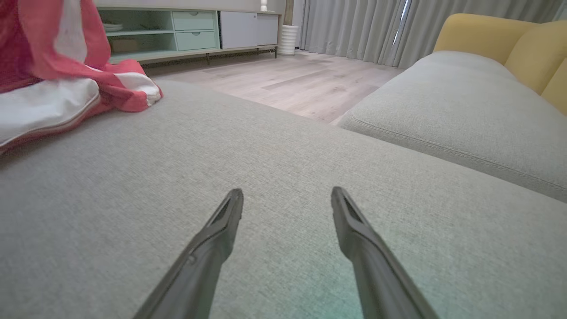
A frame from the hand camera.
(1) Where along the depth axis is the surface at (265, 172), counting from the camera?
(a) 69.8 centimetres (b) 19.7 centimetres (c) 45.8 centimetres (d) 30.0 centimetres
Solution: b
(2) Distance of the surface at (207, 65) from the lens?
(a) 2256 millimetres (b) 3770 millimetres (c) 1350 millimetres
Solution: a
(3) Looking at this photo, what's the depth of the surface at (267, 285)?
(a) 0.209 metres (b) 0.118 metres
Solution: b
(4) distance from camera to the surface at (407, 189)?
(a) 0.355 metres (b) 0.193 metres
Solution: b
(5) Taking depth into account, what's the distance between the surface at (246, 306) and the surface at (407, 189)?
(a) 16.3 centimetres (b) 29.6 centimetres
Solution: a
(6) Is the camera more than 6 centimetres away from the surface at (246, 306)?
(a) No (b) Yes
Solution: b
